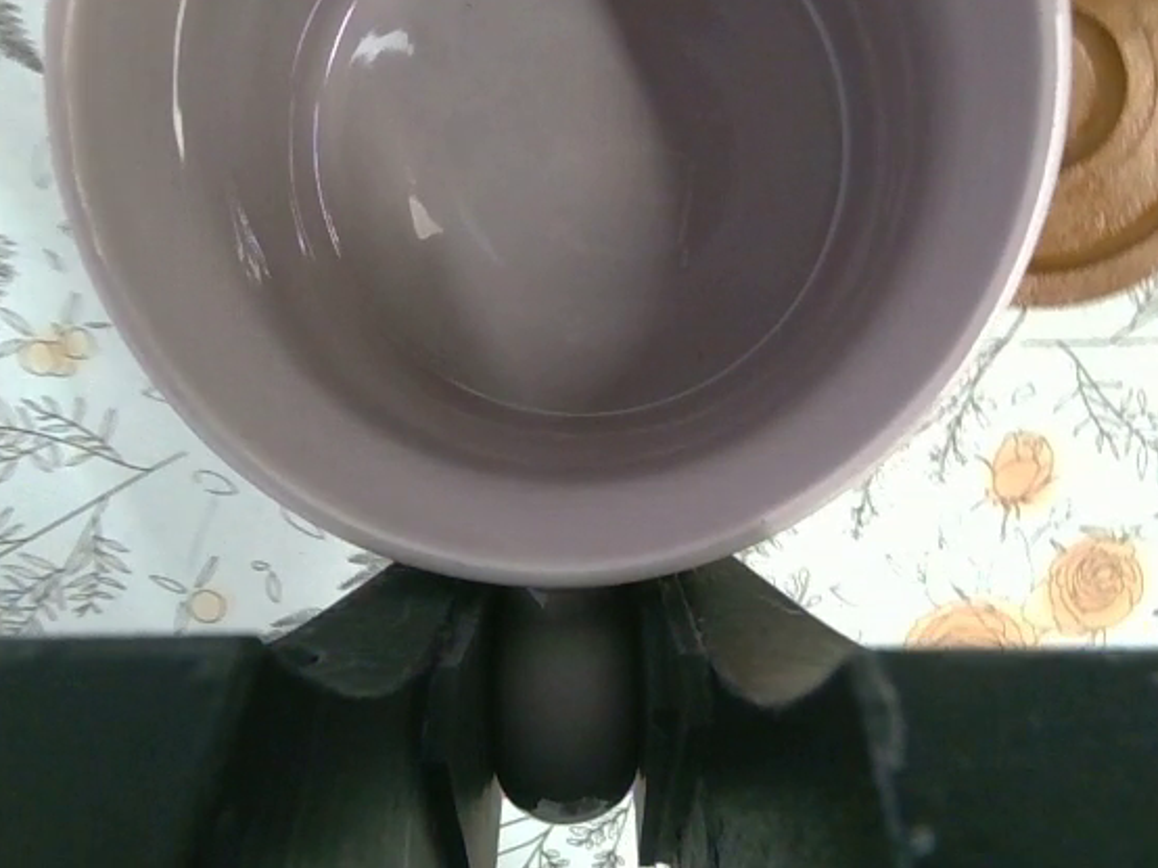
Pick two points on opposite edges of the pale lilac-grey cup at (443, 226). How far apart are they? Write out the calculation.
Real span ≈ 9.2 cm
Edges: (74, 226), (1037, 226)
Apparent span = 1037 − 74 = 963 px
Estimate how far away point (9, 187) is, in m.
0.225
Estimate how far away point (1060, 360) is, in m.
0.237
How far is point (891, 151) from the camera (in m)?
0.103
